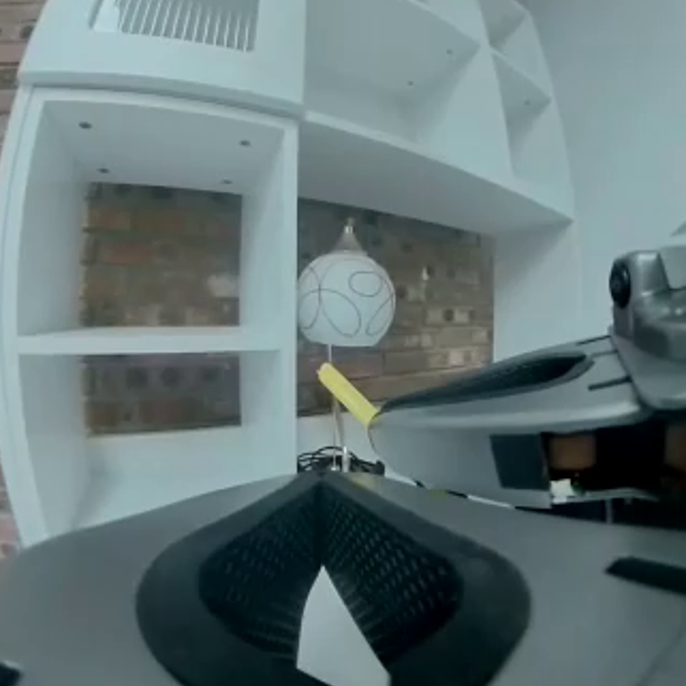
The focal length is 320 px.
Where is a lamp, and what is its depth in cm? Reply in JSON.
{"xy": [345, 293], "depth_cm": 36.4}
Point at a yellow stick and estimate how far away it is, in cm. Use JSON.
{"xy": [332, 377], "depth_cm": 15.7}
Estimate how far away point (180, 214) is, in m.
0.564
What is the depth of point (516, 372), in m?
0.130
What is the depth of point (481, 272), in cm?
90.7
